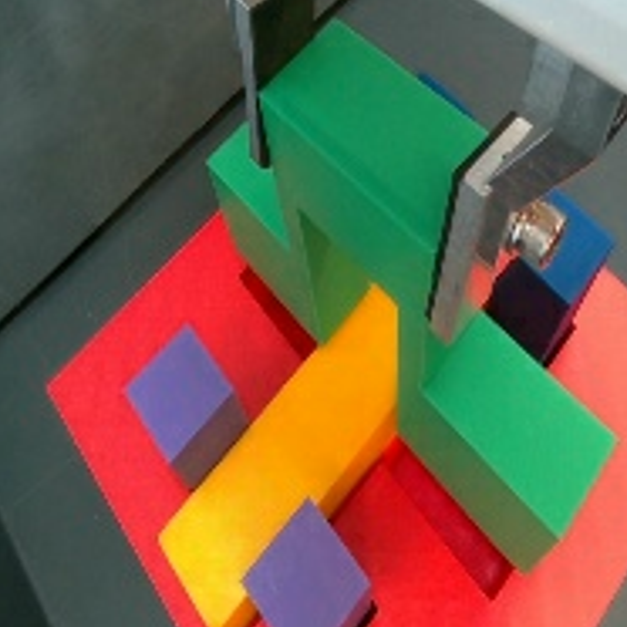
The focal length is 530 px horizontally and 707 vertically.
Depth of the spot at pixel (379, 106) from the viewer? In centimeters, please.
14.5 centimeters
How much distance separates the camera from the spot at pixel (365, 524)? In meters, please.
0.225 meters
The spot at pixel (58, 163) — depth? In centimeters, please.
34.1 centimeters
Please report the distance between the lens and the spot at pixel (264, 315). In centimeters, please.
26.6 centimeters
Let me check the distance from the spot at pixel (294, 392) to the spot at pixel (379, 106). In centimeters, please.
10.4 centimeters
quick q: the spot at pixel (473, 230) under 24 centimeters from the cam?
yes
